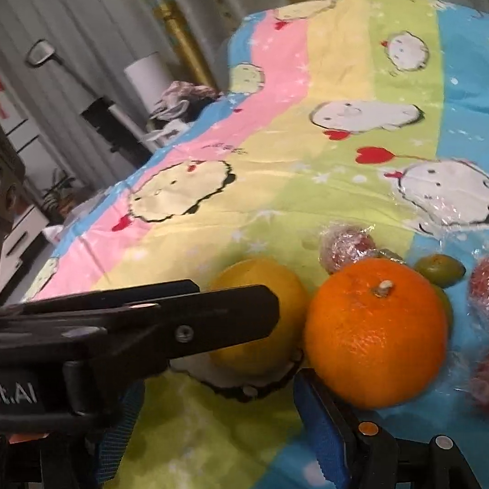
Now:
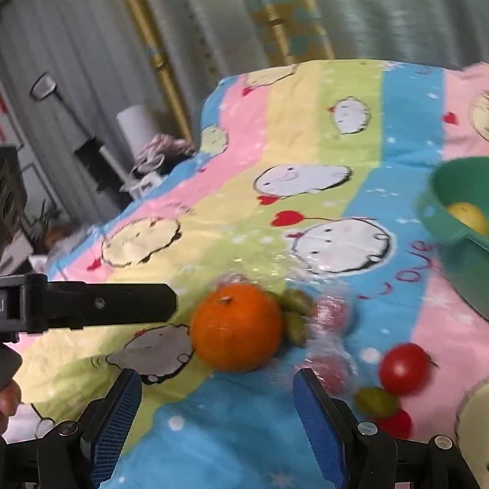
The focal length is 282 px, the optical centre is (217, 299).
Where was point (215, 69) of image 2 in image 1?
[230, 14]
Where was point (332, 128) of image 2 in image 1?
[388, 64]
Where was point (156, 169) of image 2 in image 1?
[180, 115]
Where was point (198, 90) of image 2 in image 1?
[213, 36]
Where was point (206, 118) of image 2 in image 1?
[234, 55]
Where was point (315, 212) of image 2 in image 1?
[403, 149]
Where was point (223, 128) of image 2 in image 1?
[256, 65]
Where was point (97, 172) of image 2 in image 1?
[108, 132]
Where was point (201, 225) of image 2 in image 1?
[260, 165]
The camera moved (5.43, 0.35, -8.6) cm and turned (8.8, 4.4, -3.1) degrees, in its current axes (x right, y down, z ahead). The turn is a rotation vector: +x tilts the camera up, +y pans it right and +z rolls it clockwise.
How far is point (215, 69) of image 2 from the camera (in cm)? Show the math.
Same point in image 1: (230, 14)
Lens distortion: too large to triangulate
Depth by eye: about 81.0 cm
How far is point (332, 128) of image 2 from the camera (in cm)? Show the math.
Same point in image 1: (388, 64)
Lens distortion: too large to triangulate
Depth by eye: about 42.9 cm
